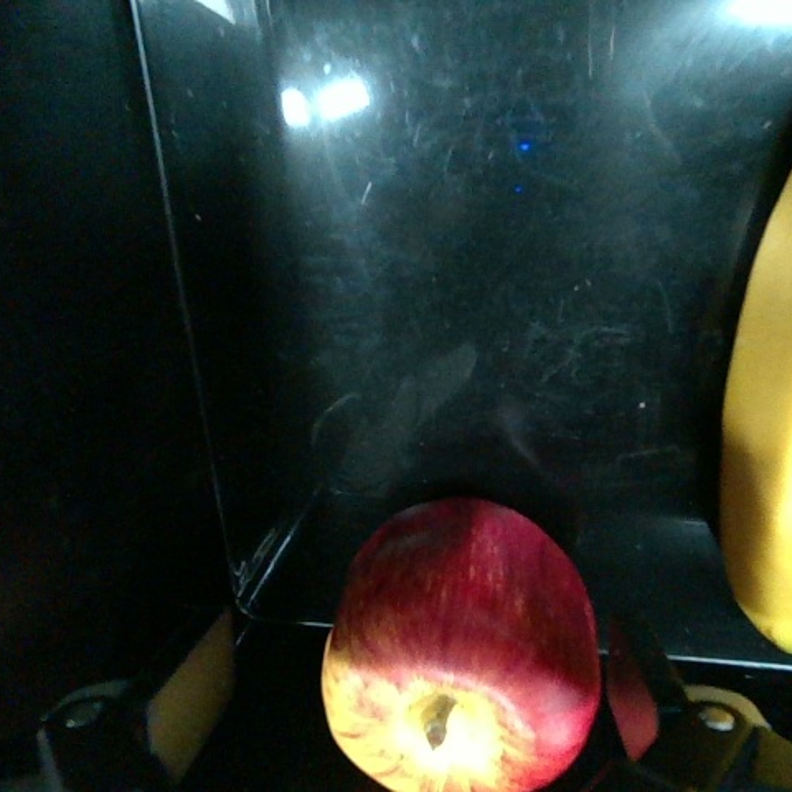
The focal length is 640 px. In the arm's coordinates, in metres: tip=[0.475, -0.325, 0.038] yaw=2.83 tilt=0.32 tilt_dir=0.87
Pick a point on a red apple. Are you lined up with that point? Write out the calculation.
Red apple: at (459, 652)
Spot straight below the gripper: (420, 644)
Error right in the picture ≈ 0.013 m
Error up in the picture ≈ 0.020 m
Picture right, in the arm's axes = (cos(yaw), sin(yaw)) = (cos(2.83), sin(2.83)) = (-0.952, 0.307)
Picture up, in the arm's axes = (-sin(yaw), cos(yaw)) = (-0.307, -0.952)
Move = error right × picture right + error up × picture up = 0.013 × (-0.952, 0.307) + 0.020 × (-0.307, -0.952) = (-0.019, -0.015) m
Goal = tip + move = (0.475, -0.325) + (-0.019, -0.015) = (0.456, -0.340) m
Distance to move = √((-0.019)² + (-0.015)²) = 0.024 m
Lined up (within 0.02 m)? 0.024 ≥ 0.02, so no
